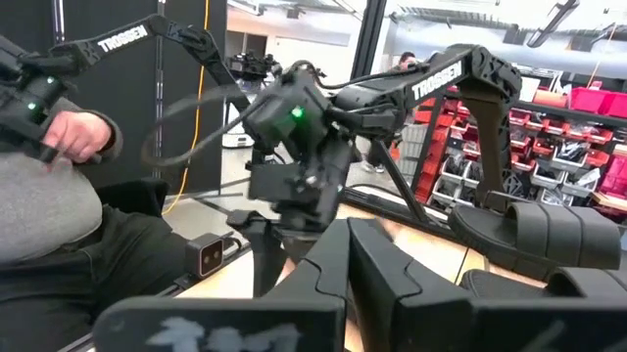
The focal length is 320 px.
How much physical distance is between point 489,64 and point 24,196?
816mm

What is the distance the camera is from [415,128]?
261.6cm

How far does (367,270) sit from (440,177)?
7.469ft

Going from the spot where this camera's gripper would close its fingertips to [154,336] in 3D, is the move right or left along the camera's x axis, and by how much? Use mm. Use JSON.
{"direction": "left", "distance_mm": 29}

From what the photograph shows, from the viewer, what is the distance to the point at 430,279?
0.208 feet

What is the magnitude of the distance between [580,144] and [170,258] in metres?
2.08

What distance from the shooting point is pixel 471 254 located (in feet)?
2.05

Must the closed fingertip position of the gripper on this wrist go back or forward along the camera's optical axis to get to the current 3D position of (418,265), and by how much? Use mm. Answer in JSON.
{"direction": "back", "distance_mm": 39}

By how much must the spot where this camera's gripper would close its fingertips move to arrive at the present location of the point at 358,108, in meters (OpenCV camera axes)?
(0.034, -0.091, 0.227)

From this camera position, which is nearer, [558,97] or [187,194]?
[558,97]

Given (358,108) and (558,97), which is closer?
(358,108)

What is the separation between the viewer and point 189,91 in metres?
2.22

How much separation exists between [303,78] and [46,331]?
0.59 meters

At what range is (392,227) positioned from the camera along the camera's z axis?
68.9cm

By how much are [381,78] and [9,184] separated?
2.138 ft

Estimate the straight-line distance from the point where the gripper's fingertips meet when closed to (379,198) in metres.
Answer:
0.70

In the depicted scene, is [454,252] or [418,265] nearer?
[418,265]

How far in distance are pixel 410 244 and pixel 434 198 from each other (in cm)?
170.8

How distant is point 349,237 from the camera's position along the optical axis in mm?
88

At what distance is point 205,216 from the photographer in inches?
94.11

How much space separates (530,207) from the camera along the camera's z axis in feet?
1.08

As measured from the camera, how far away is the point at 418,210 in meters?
0.71

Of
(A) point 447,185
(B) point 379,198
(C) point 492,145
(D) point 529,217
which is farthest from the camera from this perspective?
(A) point 447,185

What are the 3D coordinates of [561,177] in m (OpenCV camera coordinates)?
(1.402, 0.007, 1.780)

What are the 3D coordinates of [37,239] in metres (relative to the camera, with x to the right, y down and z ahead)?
(-0.518, 0.117, 0.581)

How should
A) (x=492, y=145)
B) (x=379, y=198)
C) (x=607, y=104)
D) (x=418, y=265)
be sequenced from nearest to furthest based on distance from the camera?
(x=418, y=265) < (x=492, y=145) < (x=379, y=198) < (x=607, y=104)

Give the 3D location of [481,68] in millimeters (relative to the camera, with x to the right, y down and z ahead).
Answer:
(244, -159, 463)
